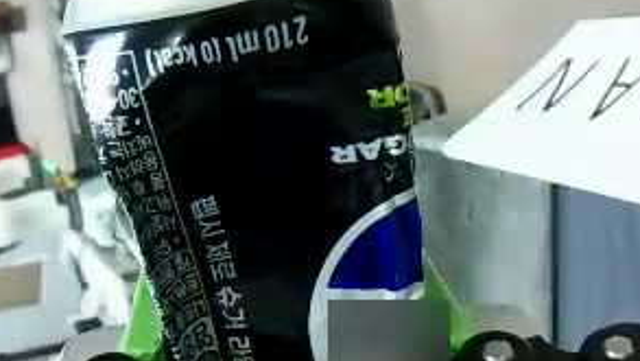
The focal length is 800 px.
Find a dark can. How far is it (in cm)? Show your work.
Pixel: (250, 206)
Opposite edges: (145, 271), (416, 203)
Apparent span = √((416 − 145)² + (271 − 203)²) = 279 px
Physical span ≈ 4.1 cm
Distance from the camera = focal length × physical span / apparent span = 800 × 4.1 / 279 = 11.8 cm
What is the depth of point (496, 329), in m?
0.114
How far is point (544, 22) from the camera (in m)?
0.411
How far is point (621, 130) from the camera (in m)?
0.264
